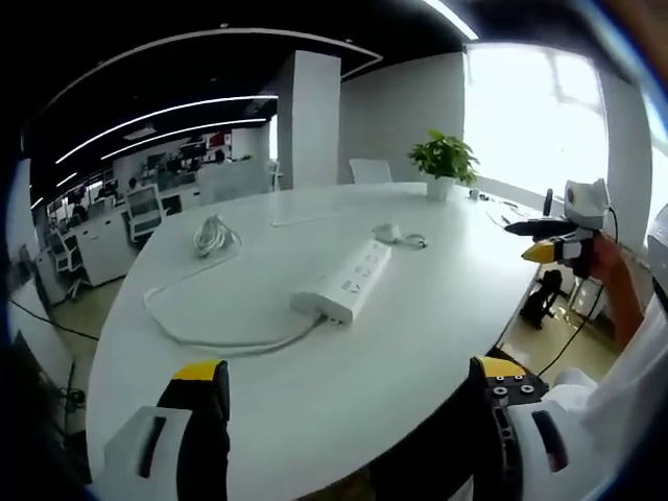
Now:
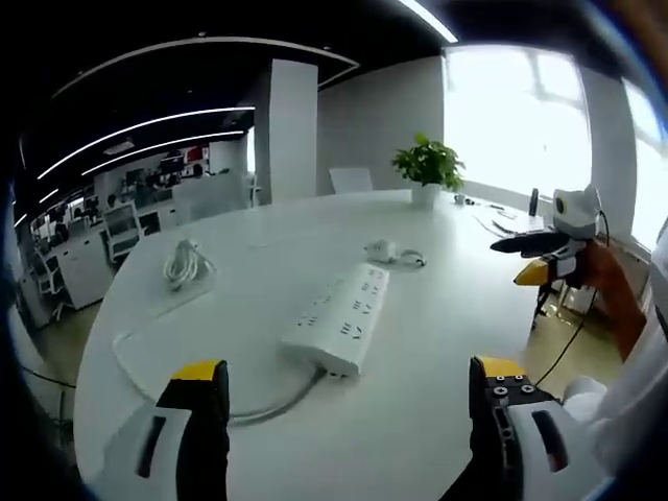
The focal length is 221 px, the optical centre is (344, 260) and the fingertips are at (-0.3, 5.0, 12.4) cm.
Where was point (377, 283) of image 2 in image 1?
[378, 255]
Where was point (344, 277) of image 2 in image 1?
[351, 250]
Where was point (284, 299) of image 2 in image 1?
[298, 265]
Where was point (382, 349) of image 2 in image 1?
[379, 304]
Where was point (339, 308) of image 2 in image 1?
[343, 271]
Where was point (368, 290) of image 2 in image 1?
[370, 260]
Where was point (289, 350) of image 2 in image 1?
[297, 297]
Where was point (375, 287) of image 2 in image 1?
[376, 258]
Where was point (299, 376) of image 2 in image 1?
[304, 319]
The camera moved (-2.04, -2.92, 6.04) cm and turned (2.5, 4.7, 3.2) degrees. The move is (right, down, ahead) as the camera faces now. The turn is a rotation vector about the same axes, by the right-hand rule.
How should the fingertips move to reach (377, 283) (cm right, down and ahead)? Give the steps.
Same point in image 1: (378, 255)
Lens distortion: small
Without the rotation = (378, 255) rotated by (-2.5, -4.7, -3.2) degrees = (360, 263)
Shift in y = 263 - 283 = -20 px
Pixels from centre = 263 - 260 = 3 px
Depth = (focal length × move down - pixels from centre × move ahead) / shift = (221 × (-2.92) - 3 × 6.04) / (-20) = (-645.32 - 18.12) / (-20) = -663.44 / (-20) = 33.2 cm
Right of the camera = (x - centre x) × depth / focal length = (377 - 344) × 33.2 / 221 = 5.0 cm
Down from the camera = (y - centre y) × depth / focal length = (283 - 260) × 33.2 / 221 = 3.5 cm
Offset = (right, down, depth) - fingertips = (5.0, 3.5, 33.2) - (-0.3, 5.0, 12.4) = (5.3, -1.5, 20.8) cm
Between the fingers? no
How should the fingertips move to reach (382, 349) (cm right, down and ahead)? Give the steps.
Same point in image 1: (379, 304)
Lens distortion: too large to triangulate
Depth ≈ 24.1 cm
Right of the camera ≈ 4.4 cm
Down from the camera ≈ 10.3 cm
Offset = (right, down, depth) - fingertips = (4.4, 10.3, 24.1) - (-0.3, 5.0, 12.4) = (4.7, 5.3, 11.7) cm
Between the fingers? no
